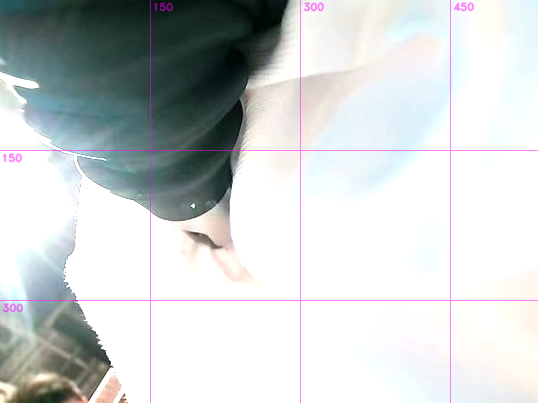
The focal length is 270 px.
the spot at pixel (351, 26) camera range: 83 mm
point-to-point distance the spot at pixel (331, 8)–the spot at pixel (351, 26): 11 mm
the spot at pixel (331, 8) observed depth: 75 mm
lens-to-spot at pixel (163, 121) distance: 76 mm
